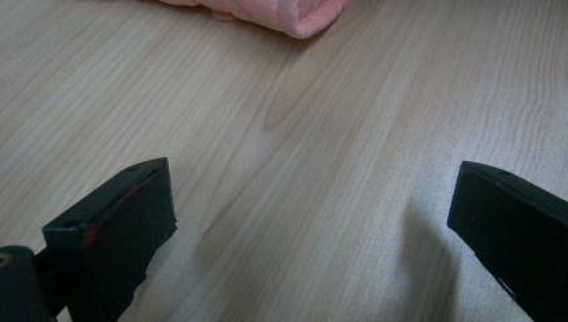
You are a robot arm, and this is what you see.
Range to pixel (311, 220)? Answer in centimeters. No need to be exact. 10
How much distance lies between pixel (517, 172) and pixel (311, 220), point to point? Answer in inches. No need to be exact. 3
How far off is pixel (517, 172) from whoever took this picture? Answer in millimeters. 106
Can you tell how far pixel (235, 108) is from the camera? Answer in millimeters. 129
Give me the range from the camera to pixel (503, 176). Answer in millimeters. 72
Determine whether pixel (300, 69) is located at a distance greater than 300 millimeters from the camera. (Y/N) N
